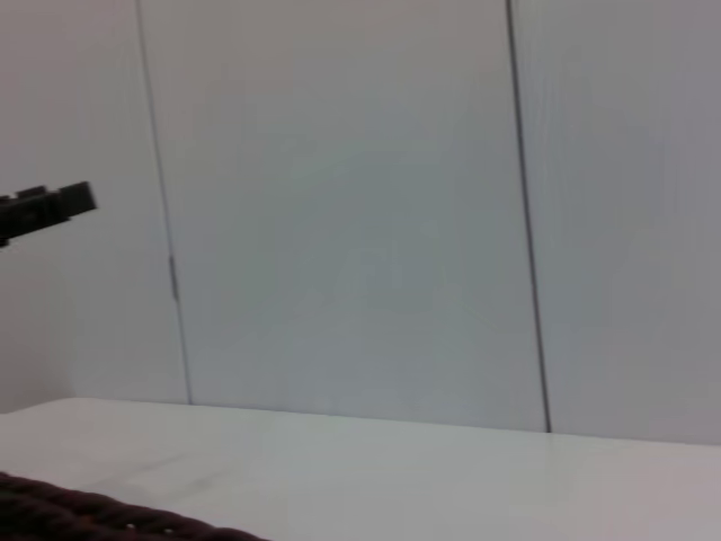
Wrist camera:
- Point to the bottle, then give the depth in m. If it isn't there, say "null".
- null
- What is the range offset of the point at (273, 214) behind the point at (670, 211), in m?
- 0.211 meters.
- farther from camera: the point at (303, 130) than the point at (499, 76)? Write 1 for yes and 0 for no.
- 1
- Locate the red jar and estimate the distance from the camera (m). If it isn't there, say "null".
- null
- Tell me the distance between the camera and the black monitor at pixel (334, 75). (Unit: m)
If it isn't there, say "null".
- null
